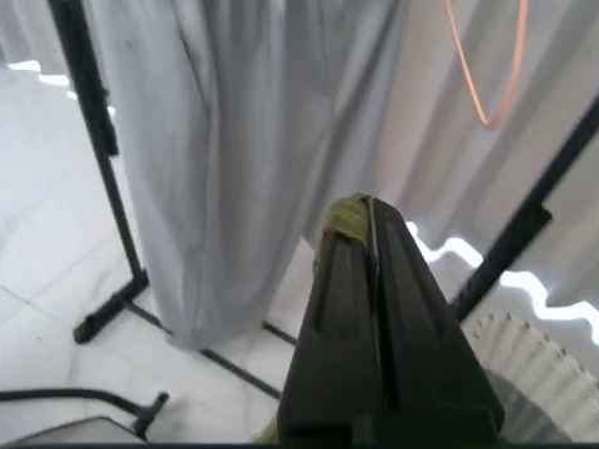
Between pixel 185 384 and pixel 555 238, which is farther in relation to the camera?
pixel 555 238

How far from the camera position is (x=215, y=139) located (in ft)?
1.47

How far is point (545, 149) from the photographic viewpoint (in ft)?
3.32

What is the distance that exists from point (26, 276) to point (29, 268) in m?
0.03

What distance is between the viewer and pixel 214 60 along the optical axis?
38.8 centimetres

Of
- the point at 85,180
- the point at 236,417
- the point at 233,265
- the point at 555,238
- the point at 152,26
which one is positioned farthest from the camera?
the point at 85,180

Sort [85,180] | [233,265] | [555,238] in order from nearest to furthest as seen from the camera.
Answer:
[233,265], [555,238], [85,180]

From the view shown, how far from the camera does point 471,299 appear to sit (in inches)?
22.41

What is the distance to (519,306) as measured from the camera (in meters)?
1.25

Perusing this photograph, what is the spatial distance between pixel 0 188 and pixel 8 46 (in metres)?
0.74

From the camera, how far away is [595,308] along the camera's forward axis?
3.956 ft

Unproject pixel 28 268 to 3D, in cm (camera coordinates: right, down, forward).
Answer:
(-72.7, 11.9, 113.7)

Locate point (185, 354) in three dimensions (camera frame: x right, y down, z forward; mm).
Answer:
(-282, 324, 1029)

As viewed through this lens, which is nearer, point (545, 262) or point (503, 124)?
point (503, 124)

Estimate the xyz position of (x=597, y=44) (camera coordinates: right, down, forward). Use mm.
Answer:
(647, -392, 825)

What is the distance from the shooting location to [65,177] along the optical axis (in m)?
1.37

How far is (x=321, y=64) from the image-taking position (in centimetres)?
51.1

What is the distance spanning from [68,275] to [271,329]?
573 mm

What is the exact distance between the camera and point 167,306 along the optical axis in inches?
27.14

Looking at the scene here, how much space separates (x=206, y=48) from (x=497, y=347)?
26.80 inches

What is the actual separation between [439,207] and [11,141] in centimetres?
146.0

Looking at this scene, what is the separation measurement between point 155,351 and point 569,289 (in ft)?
4.01
